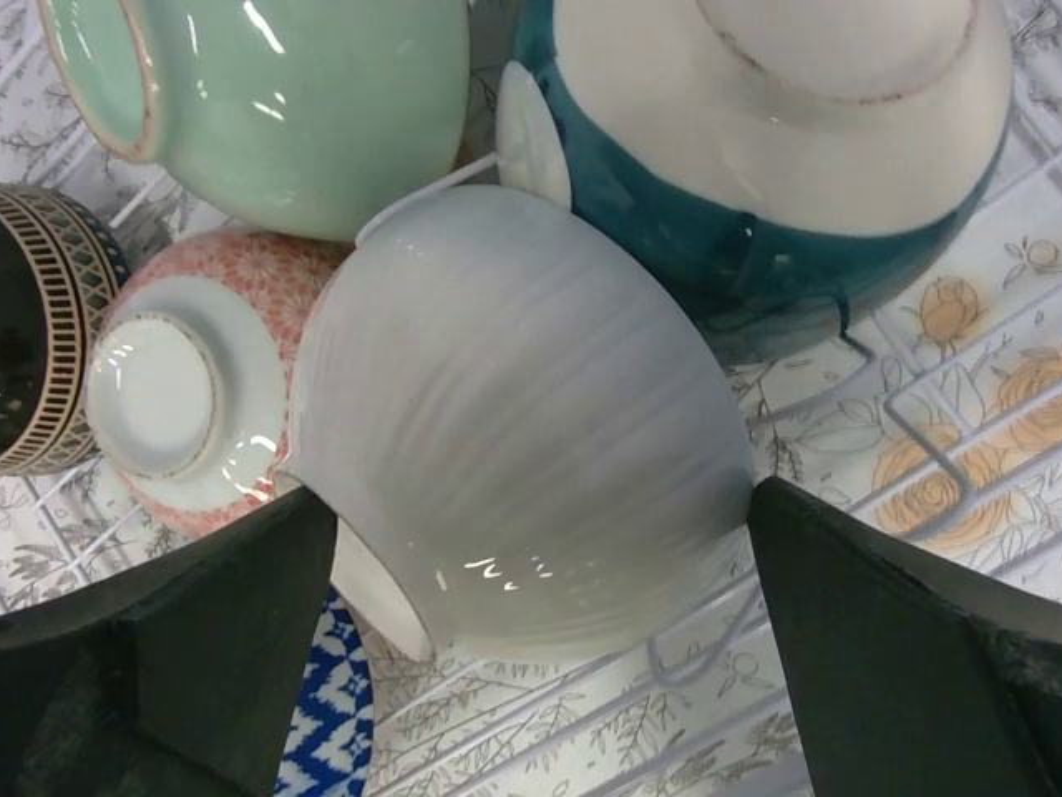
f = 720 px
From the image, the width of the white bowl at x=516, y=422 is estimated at 7.3cm.
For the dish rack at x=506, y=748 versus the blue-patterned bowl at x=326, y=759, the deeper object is the dish rack.
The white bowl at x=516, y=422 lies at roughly 12.4cm from the camera.
